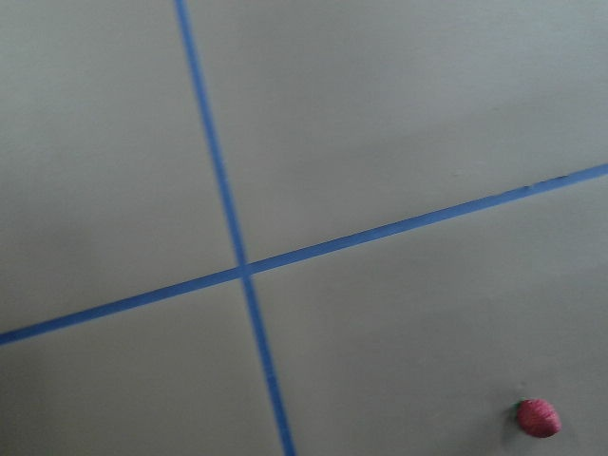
Question: Is pixel column 528, row 407 out past 60 centimetres from the camera?
Options: Yes | No
Answer: No

Question: From where this photo was taken, how far away is pixel column 457, row 421?
Options: 37.6 centimetres | 80.4 centimetres | 367.6 centimetres | 171.9 centimetres
Answer: 37.6 centimetres

Question: Find out if pixel column 579, row 89 is farther than 26 centimetres from the camera
Options: No | Yes
Answer: Yes

Question: From this vantage point, how far off is pixel column 487, row 222?
Options: 39.3 centimetres | 72.2 centimetres
Answer: 39.3 centimetres

Question: quick q: pixel column 273, row 436 under 78 centimetres from the cam?
Options: Yes | No
Answer: Yes

